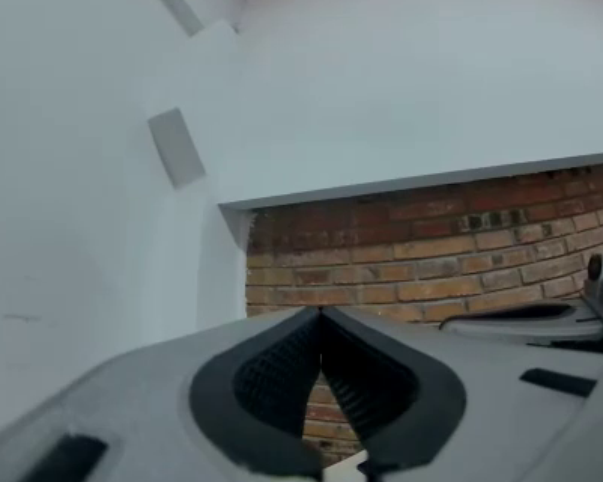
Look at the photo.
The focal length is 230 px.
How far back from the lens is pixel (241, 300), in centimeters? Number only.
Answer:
75.1
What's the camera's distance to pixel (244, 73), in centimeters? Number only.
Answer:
75.2
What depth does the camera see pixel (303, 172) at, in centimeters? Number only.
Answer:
59.5
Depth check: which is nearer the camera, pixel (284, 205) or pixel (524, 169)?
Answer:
pixel (524, 169)
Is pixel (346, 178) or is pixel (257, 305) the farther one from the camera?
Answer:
pixel (257, 305)
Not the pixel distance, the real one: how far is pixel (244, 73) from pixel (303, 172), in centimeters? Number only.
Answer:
56.8
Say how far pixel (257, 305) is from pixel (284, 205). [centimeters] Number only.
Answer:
34.2
